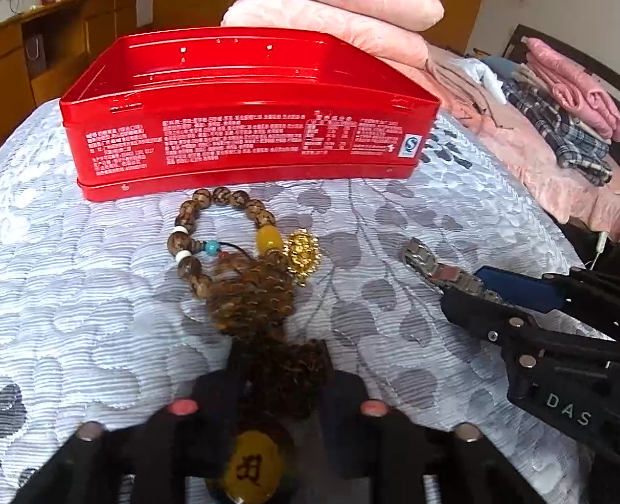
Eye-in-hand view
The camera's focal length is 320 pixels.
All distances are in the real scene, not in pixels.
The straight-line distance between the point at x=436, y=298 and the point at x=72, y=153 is 22 centimetres.
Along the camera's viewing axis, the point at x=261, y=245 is 15 centimetres out.
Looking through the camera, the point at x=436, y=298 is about 16 centimetres away.
